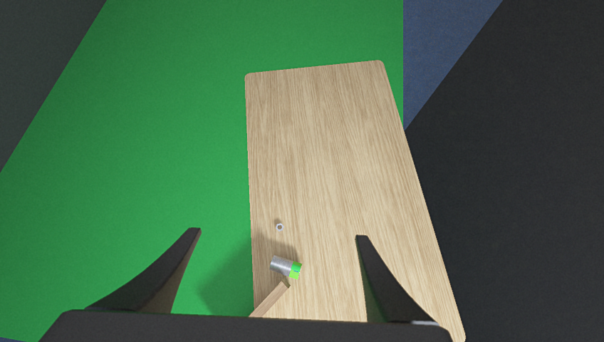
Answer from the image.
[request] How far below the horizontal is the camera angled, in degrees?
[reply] 69 deg
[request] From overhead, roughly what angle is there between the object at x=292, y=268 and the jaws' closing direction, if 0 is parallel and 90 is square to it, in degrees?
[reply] 15 deg
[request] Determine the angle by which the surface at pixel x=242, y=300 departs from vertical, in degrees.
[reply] 90 deg
